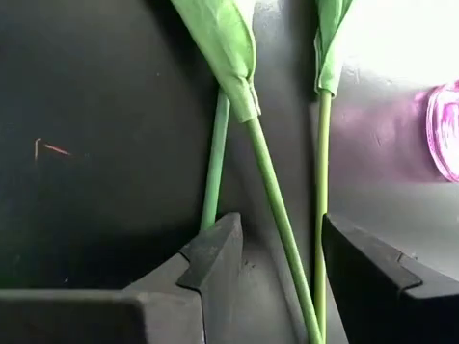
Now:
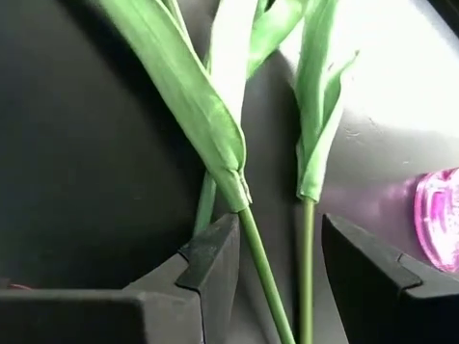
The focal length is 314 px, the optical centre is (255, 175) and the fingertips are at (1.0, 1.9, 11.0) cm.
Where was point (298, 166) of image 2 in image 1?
[316, 59]
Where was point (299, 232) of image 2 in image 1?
[315, 129]
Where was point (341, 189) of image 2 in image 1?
[357, 109]
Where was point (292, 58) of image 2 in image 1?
out of view
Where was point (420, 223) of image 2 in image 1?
[432, 135]
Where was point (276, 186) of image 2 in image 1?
[292, 84]
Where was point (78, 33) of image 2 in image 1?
out of view
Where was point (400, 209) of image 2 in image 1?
[412, 123]
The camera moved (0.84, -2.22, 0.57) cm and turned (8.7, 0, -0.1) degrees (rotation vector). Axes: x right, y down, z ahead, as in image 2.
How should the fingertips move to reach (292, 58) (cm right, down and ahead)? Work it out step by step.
Match in image 1: out of view, so can't triangulate
Depth by eye ≈ 15.0 cm
Right of the camera = (x - centre x) × depth / focal length = (292 - 255) × 15.0 / 314 = 1.8 cm
Down from the camera = (y - centre y) × depth / focal length = (58 - 175) × 15.0 / 314 = -5.6 cm
Offset = (right, down, depth) - fingertips = (1.8, -5.6, 15.0) - (1.0, 1.9, 11.0) = (0.8, -7.5, 4.0) cm
If I closed now, would that point be between the fingertips? no
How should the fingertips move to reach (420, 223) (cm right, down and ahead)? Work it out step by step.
Match in image 1: (432, 135)
Lens distortion: small
With the camera's turn undone = (432, 135) rotated by (-8.7, 0, 0.1) degrees = (431, 183)
Parallax in y = 183 - 223 = -40 px
Pixels from centre = 183 - 175 = 8 px
Depth = (focal length × move down - pixels from centre × move ahead) / parallax = (314 × (-2.22) - 8 × 0.57) / (-40) = (-697.08 - 4.56) / (-40) = -701.64 / (-40) = 17.5 cm
Right of the camera ≈ 9.3 cm
Down from the camera ≈ 2.7 cm
Offset = (right, down, depth) - fingertips = (9.3, 2.7, 17.5) - (1.0, 1.9, 11.0) = (8.3, 0.8, 6.5) cm
If I closed now, would that point be between the fingertips? no
